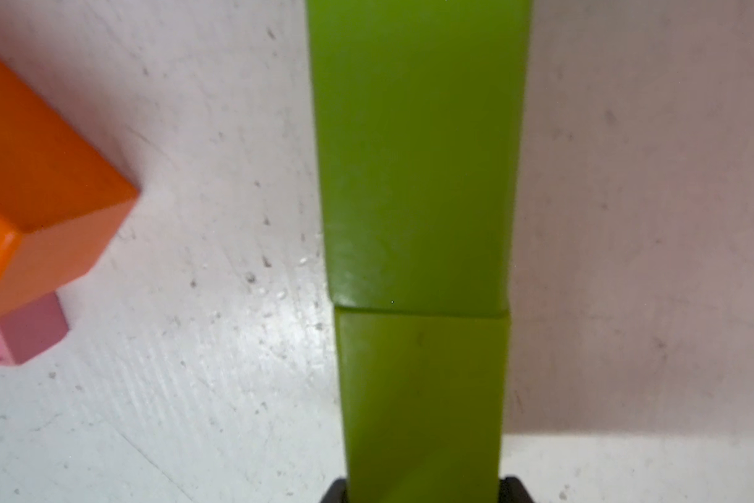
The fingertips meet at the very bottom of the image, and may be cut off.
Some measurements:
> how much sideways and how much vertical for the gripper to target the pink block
Move 9.9 cm to the left and 2.9 cm up.
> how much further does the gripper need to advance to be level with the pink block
The pink block is 2.4 cm ahead.
